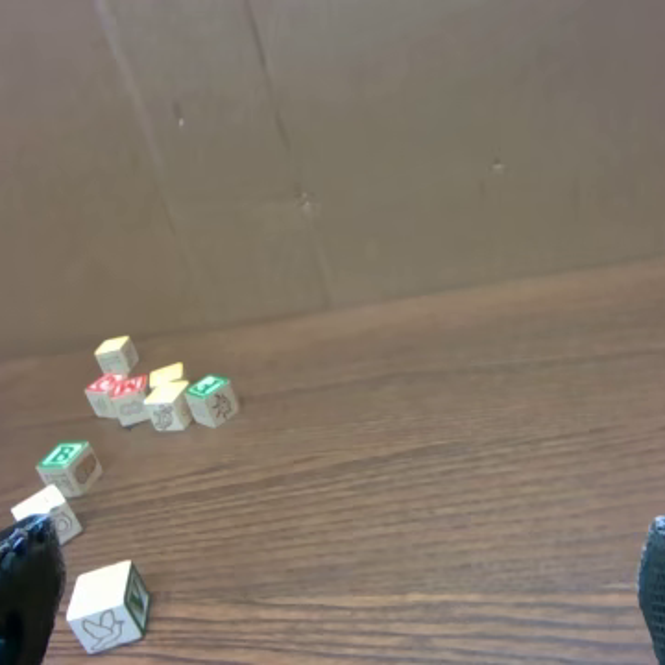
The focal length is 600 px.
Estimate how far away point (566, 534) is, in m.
0.311
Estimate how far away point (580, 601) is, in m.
0.276
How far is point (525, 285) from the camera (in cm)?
58.4
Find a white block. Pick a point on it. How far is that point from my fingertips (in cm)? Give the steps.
Where the fingertips would meet: pixel (346, 549), depth ≈ 9.5 cm
White block: pixel (113, 599), depth ≈ 30.8 cm
Forward = object depth − fingertip depth = 30.8 − 9.5 = 21.3 cm
Right of the fingertips ≈ -12.1 cm
Down from the fingertips ≈ 10.5 cm
Distance = √(forward² + right² + down²) = √(21.3² + (-12.1)² + 10.5²) = 26.7 cm
